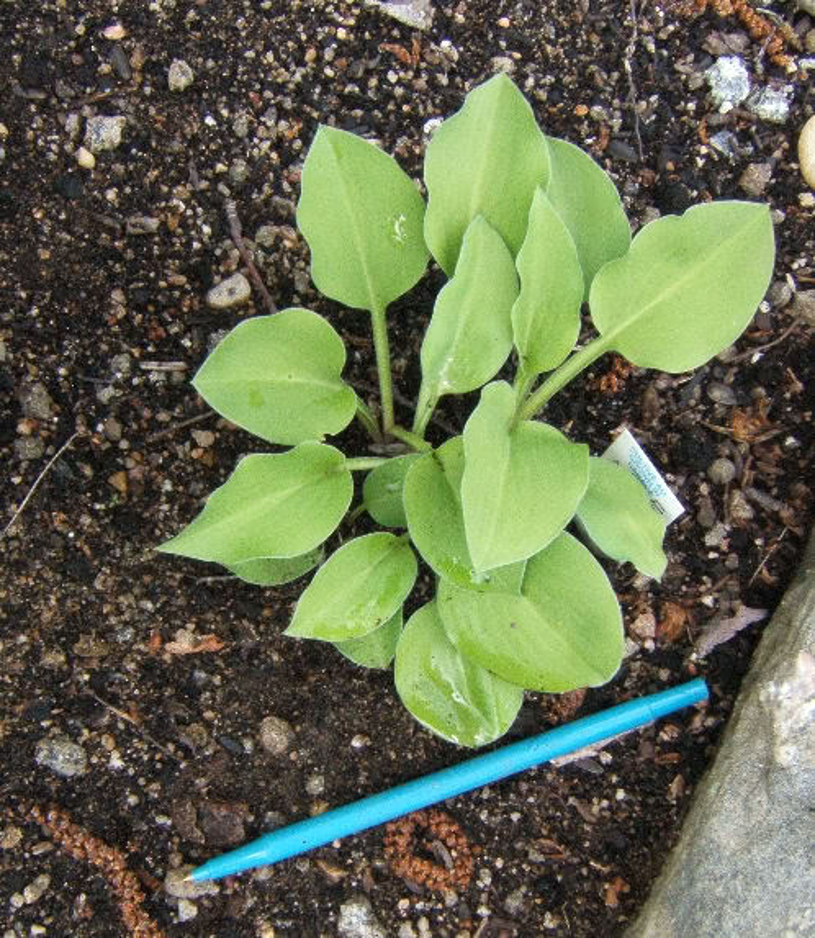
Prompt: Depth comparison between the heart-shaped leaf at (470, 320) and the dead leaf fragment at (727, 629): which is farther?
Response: The dead leaf fragment.

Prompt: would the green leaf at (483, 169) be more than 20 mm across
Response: Yes.

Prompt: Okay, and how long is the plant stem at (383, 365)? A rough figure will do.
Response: 34 mm.

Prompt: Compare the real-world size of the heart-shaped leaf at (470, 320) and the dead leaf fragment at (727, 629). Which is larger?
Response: The heart-shaped leaf.

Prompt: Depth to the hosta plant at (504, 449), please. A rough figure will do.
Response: 372 mm.

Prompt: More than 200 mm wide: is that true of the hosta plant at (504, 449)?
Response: No.

